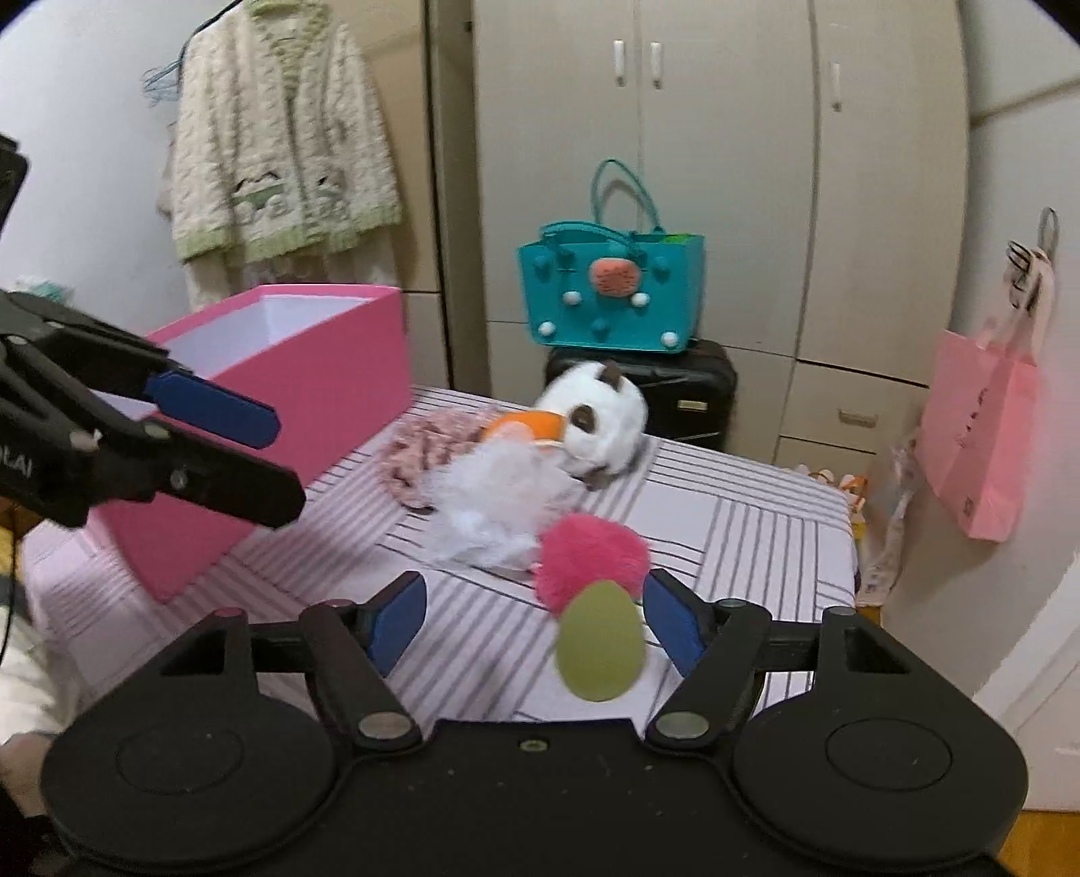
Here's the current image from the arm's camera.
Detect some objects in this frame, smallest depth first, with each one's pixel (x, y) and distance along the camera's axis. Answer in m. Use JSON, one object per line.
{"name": "green egg-shaped object", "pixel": [601, 647], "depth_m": 0.197}
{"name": "pink fluffy ball", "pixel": [580, 550], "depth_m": 0.238}
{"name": "white plastic bag", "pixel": [493, 503], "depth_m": 0.262}
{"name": "panda plush toy", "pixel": [604, 414], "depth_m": 0.314}
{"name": "pink scrunchie", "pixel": [418, 445], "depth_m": 0.318}
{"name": "pink box", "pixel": [332, 361], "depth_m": 0.340}
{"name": "beige wardrobe", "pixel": [817, 148], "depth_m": 0.706}
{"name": "cream knit cardigan", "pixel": [282, 148], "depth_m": 0.820}
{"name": "black suitcase", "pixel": [690, 394], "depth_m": 0.850}
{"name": "white plastic bag", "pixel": [892, 490], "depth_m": 0.883}

